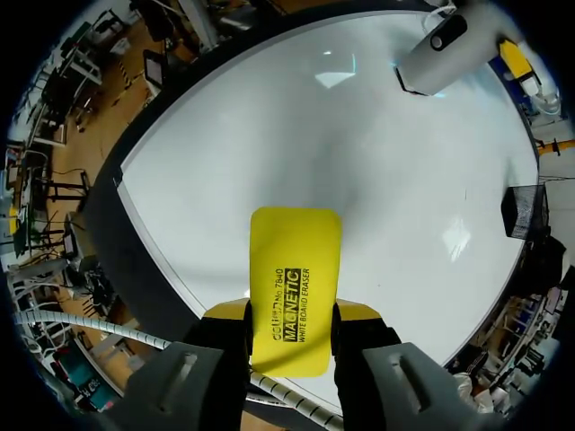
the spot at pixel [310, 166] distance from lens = 16.8 centimeters
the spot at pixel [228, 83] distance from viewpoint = 16.3 centimeters
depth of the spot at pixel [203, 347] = 5.4 centimeters
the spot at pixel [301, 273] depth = 8.9 centimeters
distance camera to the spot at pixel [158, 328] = 17.8 centimeters
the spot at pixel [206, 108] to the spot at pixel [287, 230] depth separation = 7.4 centimeters
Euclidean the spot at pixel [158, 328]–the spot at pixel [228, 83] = 32.0 centimeters
